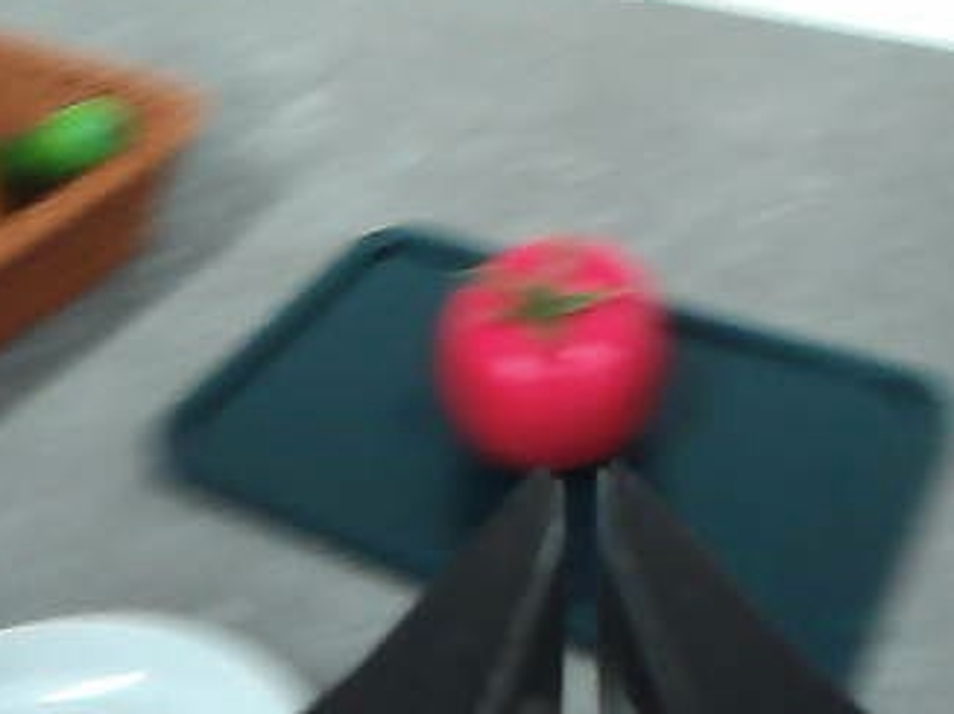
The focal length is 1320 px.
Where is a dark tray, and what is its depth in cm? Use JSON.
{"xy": [794, 449], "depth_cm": 47.7}
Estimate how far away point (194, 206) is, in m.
0.623
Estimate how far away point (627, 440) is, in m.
0.463
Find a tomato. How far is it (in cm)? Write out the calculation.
Location: (554, 332)
Edge pixels: (437, 352), (665, 352)
Apparent size = 665 - 437 = 228 px
Real size ≈ 7.9 cm
Distance from the camera = focal length × real size / apparent size = 1320 × 7.9 / 228 = 45.7 cm
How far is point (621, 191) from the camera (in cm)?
62.5
